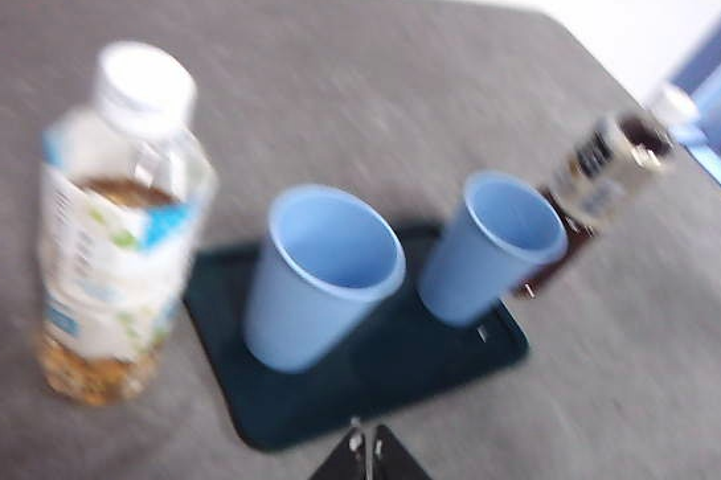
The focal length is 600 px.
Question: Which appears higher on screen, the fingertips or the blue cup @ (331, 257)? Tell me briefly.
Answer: The blue cup @ (331, 257) is higher in the picture.

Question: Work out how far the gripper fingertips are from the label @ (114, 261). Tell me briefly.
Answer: Roughly 18 cm.

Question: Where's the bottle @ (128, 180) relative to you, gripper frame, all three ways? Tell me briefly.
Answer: Roughly 9 cm left, 3 cm up and 13 cm forward.

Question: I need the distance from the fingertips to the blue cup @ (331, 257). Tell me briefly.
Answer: My estimate: 29 cm.

